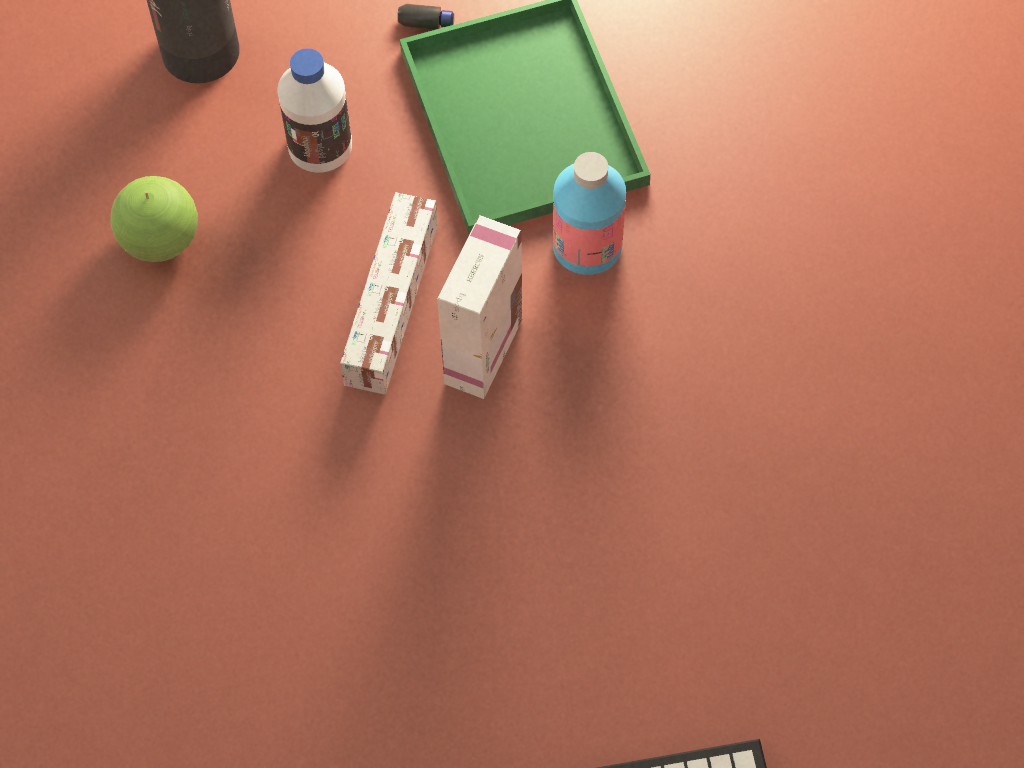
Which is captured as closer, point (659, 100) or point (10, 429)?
point (10, 429)

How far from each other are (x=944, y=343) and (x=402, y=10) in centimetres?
61.2

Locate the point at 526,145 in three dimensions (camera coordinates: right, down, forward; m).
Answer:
(0.014, -0.226, 2.005)

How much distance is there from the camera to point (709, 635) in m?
1.786

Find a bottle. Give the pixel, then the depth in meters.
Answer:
(588, 215), 1.859 meters

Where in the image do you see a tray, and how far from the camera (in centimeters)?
(519, 108), 202.4 centimeters

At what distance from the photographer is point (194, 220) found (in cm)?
192.4

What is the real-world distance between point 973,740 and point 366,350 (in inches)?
24.16

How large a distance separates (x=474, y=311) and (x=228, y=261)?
0.315 meters

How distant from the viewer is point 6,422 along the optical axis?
74.08 inches

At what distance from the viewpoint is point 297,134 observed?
1.946m

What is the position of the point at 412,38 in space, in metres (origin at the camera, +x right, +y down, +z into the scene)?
(-0.096, -0.334, 2.043)

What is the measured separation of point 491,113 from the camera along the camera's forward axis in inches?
79.60

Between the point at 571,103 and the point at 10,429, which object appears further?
the point at 571,103

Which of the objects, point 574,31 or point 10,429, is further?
point 574,31

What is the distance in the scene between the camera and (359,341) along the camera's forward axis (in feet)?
6.116

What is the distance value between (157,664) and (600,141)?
2.114 feet

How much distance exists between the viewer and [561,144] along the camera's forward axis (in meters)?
2.005

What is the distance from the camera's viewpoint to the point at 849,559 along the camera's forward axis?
5.956ft
